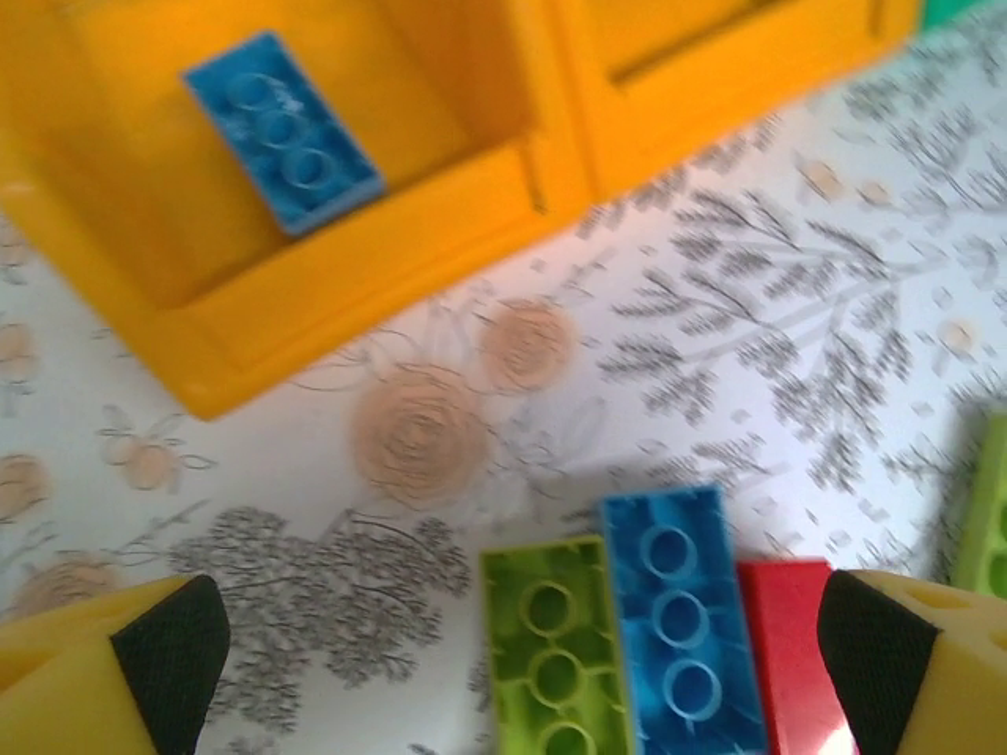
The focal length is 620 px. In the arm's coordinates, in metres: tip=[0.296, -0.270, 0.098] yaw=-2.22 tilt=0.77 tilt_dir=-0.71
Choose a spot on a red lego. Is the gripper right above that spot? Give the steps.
Red lego: at (781, 590)
Going straight down, the gripper lands at: (507, 593)
Error right in the picture ~ 0.065 m
Error up in the picture ~ -0.001 m
Picture right, in the arm's axes = (cos(yaw), sin(yaw)) = (cos(-2.22), sin(-2.22)) = (-0.605, -0.797)
Picture up, in the arm's axes = (-sin(yaw), cos(yaw)) = (0.797, -0.605)
Move = error right * picture right + error up * picture up = 0.065 * (-0.605, -0.797) + (-0.001) * (0.797, -0.605) = (-0.040, -0.051) m
Goal = tip + move = (0.296, -0.270) + (-0.040, -0.051) = (0.256, -0.321) m
Length of the move = sqrt((-0.040)**2 + (-0.051)**2) = 0.065 m
Lined up (within 0.02 m)? 0.065 >= 0.02, so no
